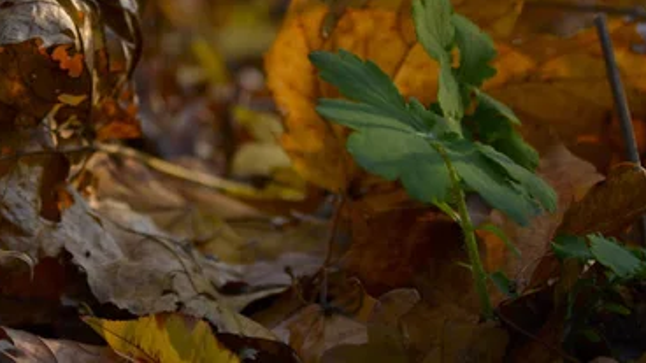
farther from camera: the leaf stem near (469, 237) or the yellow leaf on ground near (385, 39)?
yellow leaf on ground
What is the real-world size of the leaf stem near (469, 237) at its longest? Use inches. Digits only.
1.9
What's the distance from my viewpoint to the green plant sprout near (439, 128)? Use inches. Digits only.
16.8
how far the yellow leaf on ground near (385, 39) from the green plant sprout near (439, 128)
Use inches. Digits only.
4.0
